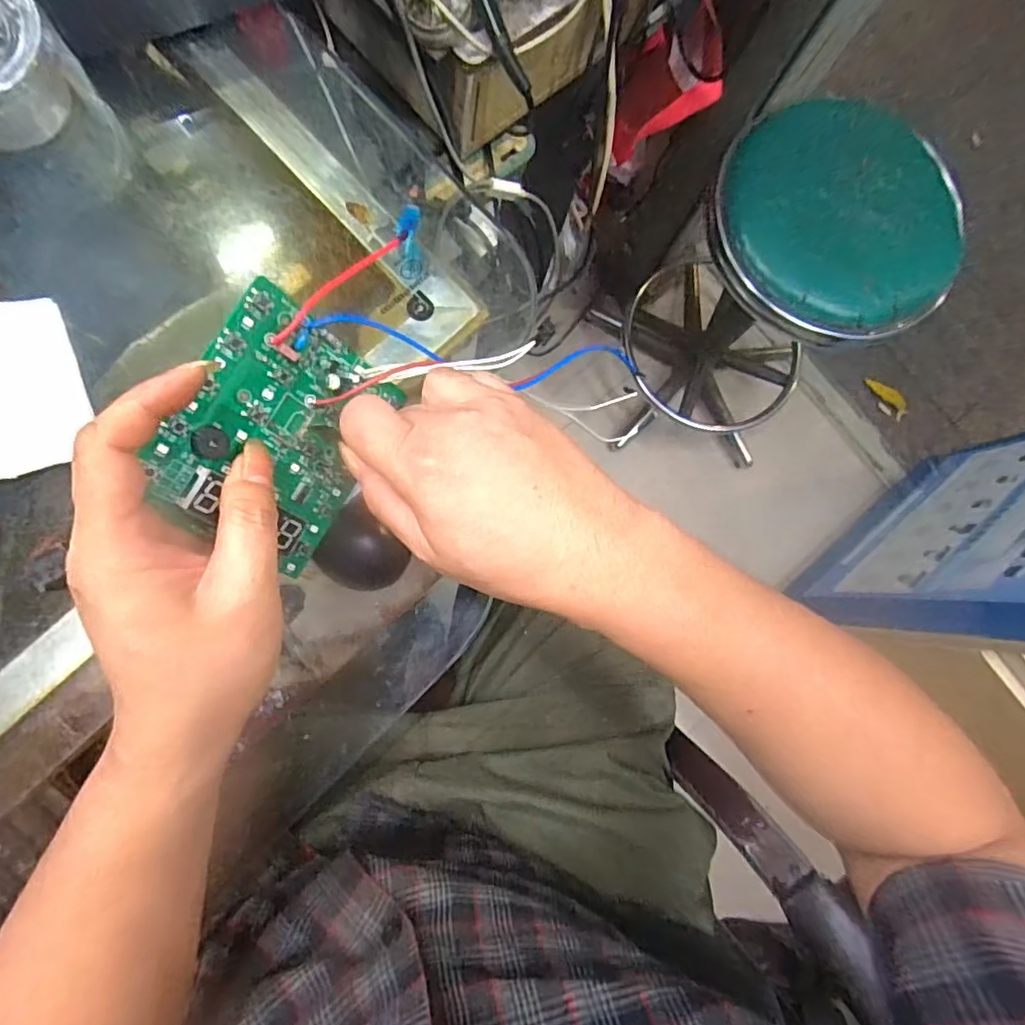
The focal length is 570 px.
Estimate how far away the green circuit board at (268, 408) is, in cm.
26.8
